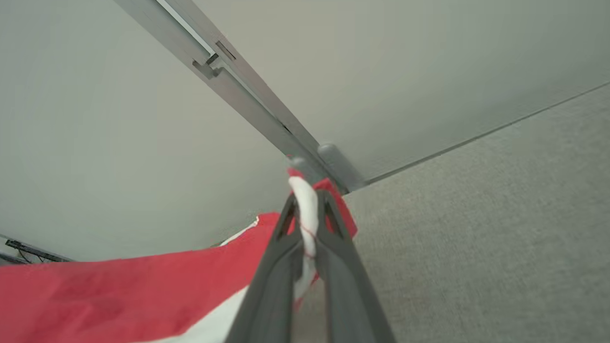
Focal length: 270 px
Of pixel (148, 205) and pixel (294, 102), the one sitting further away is pixel (148, 205).
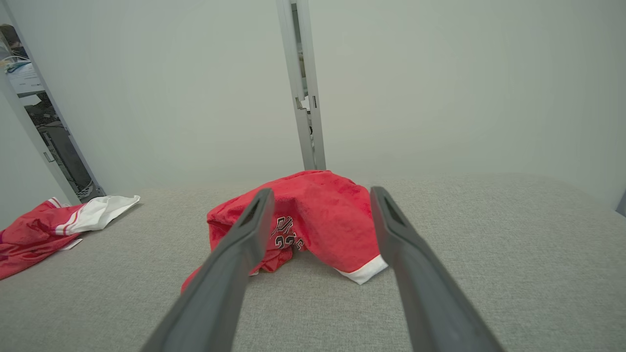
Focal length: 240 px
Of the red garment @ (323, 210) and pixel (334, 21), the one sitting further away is pixel (334, 21).
